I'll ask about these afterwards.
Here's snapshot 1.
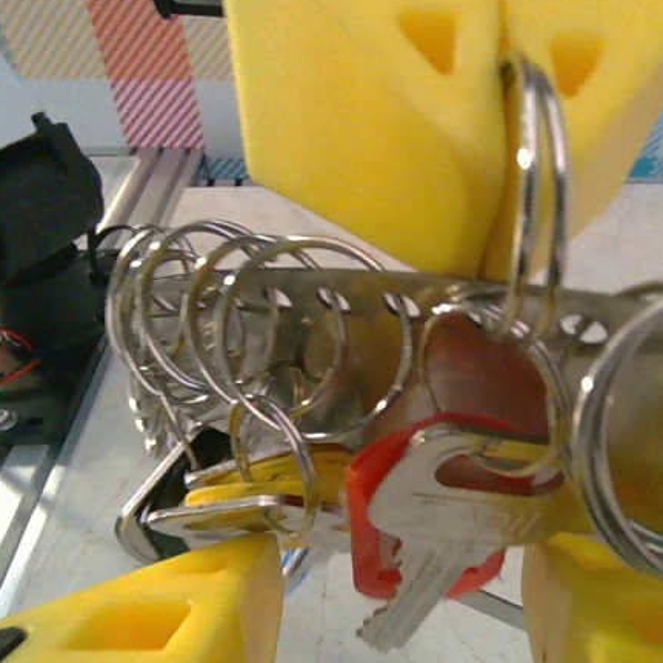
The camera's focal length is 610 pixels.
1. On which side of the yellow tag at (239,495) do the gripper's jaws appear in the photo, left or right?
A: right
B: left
A
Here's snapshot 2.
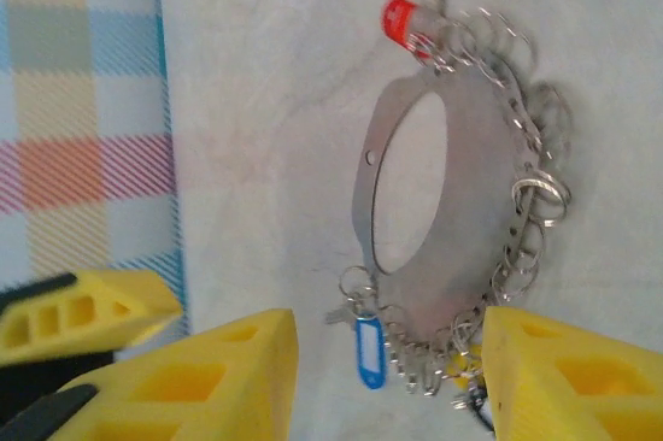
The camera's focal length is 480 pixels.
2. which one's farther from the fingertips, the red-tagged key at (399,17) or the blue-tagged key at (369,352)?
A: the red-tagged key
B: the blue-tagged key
B
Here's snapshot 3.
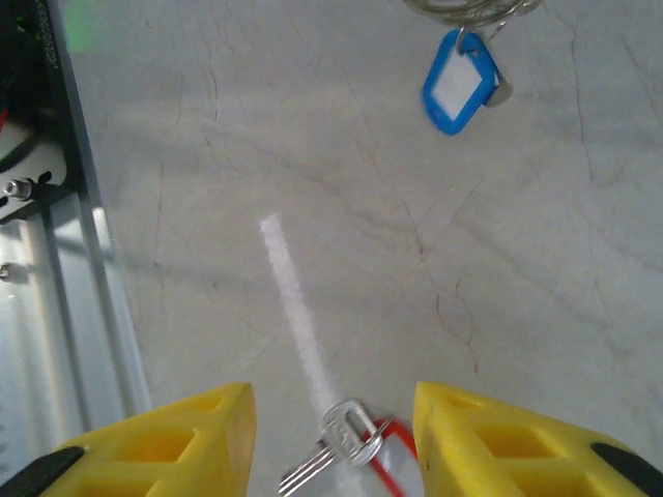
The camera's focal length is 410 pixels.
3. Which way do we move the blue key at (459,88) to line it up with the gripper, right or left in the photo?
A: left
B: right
A
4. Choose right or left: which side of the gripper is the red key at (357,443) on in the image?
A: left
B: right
B
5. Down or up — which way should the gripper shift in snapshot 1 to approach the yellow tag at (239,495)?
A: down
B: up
B
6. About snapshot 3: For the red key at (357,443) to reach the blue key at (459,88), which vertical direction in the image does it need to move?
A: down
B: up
B
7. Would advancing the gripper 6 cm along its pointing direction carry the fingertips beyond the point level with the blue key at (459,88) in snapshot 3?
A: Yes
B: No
B
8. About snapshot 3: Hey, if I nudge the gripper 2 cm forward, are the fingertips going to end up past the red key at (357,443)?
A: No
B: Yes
A
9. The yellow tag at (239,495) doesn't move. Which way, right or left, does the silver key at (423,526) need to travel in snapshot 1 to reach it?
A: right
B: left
B
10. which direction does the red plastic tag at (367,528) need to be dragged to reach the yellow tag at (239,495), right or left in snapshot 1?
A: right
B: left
B
